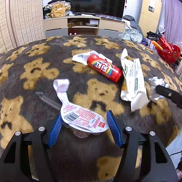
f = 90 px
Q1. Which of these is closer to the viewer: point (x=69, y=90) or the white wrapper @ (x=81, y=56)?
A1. Point (x=69, y=90).

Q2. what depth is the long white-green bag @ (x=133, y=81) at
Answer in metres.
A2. It's about 0.161 m away.

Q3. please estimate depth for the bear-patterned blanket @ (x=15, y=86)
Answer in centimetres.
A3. Its depth is about 15.4 cm.

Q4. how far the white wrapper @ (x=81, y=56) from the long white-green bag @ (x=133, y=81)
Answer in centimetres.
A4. They're about 14.9 cm apart.

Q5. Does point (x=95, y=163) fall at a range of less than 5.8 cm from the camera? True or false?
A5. false

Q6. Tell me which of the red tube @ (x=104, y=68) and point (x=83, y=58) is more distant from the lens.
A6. point (x=83, y=58)

